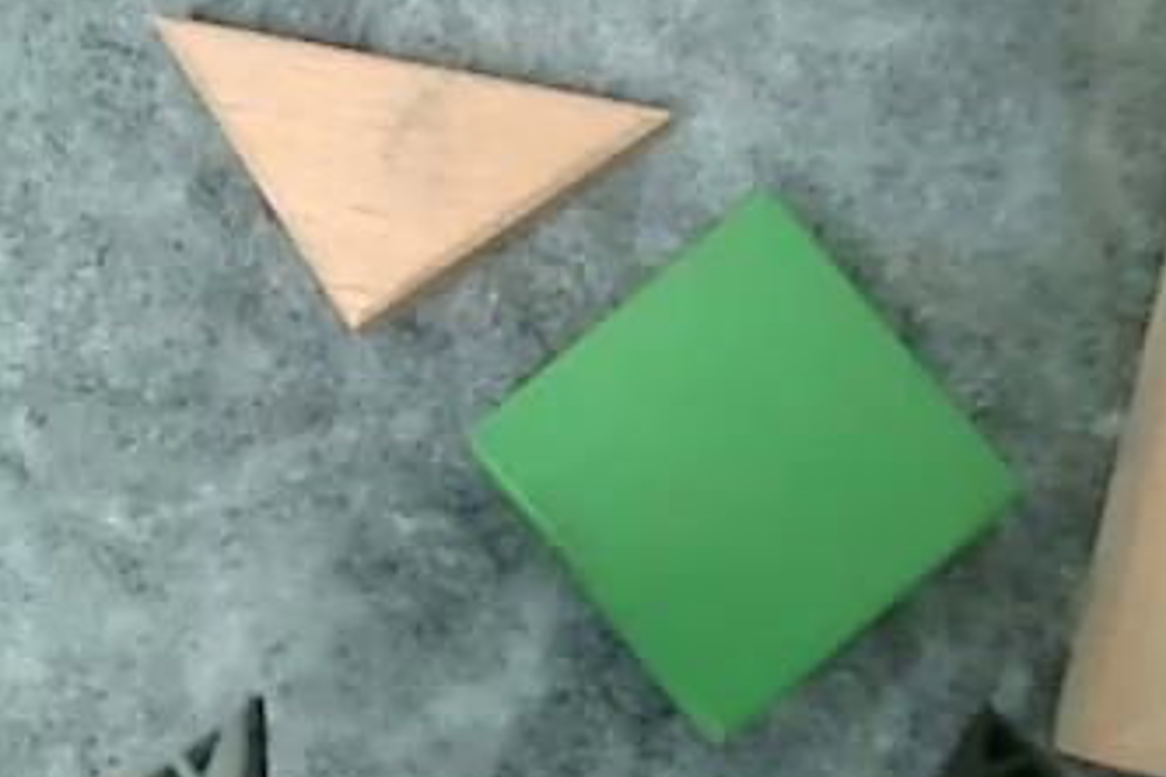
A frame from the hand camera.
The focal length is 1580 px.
**If I drew a straight line from the tan triangle at (400, 155) to the green square at (747, 460), how long would it be?
[A] 16.2 centimeters
[B] 4.3 centimeters
[C] 8.3 centimeters**
[B]

